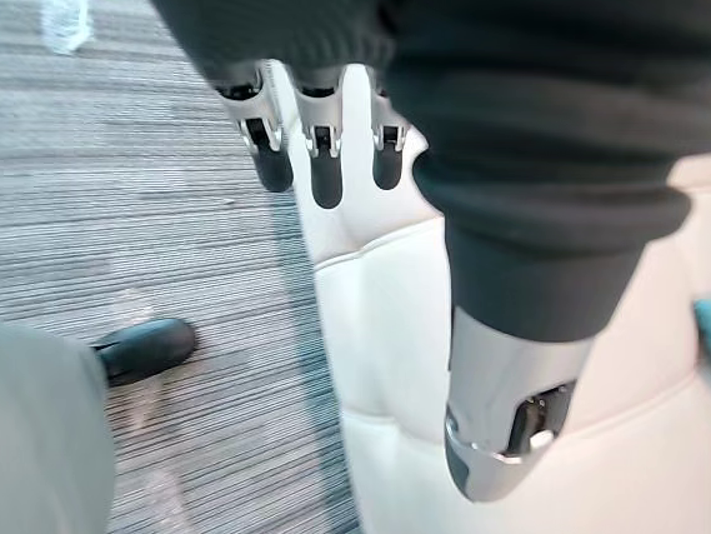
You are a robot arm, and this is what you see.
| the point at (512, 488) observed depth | 87 mm |
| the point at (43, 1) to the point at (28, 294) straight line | 448 mm |
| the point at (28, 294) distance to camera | 523 mm |
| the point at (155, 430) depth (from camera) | 560 mm |
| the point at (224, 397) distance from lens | 595 mm |
